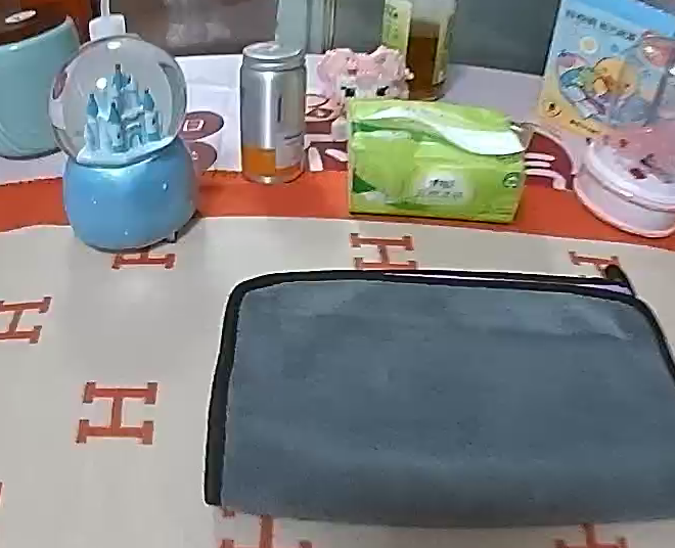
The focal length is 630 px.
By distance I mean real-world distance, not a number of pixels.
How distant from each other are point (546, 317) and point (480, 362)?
6.9cm

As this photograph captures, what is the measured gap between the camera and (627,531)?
0.303 m

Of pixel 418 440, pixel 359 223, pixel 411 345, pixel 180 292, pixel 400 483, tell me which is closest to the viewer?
pixel 400 483

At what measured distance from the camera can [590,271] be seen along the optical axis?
47.4 cm

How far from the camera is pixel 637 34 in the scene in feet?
1.841

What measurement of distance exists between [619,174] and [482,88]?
0.267 metres

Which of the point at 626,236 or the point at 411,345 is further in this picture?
the point at 626,236

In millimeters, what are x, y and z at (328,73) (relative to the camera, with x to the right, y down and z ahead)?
(-8, -191, 572)

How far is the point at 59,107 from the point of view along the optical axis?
0.387 metres

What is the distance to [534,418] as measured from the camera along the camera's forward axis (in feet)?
1.123

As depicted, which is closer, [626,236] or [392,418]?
[392,418]

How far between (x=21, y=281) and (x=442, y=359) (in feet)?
1.008

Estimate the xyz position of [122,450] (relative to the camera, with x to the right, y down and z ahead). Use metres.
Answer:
(-0.121, 0.094, 0.326)

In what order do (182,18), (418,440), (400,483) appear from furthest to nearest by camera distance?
(182,18), (418,440), (400,483)

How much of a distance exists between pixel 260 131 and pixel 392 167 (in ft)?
0.369

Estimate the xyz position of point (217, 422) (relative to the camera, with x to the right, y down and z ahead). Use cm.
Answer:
(-6.1, 7.4, 30.8)

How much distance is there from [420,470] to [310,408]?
0.070 meters

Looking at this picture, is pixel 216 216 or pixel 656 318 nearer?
pixel 656 318

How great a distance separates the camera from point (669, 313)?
44.6cm

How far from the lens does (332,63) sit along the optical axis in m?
0.568

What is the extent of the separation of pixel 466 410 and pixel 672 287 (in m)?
0.249

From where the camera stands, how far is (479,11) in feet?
2.614

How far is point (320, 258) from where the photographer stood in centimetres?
45.7
